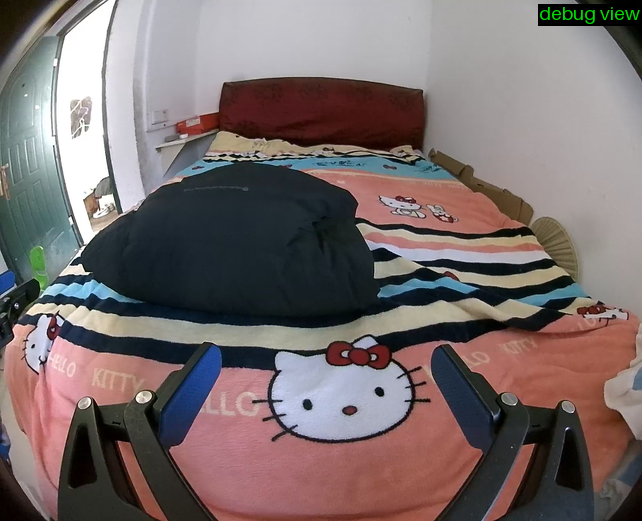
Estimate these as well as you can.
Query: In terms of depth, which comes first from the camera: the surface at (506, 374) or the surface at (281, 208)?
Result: The surface at (506, 374).
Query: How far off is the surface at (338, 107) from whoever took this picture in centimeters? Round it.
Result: Roughly 142 cm.
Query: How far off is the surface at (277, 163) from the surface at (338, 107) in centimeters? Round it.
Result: Roughly 69 cm.
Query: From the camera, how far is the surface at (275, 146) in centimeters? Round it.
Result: Roughly 143 cm.
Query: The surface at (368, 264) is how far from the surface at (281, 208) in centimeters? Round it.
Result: Roughly 15 cm.
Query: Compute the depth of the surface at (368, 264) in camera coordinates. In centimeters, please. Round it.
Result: Roughly 33 cm.
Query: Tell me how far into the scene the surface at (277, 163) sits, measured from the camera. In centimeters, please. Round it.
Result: Roughly 118 cm.
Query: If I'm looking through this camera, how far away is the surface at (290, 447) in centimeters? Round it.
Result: Roughly 18 cm.
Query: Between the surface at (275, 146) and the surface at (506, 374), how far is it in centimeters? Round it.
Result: Roughly 163 cm.
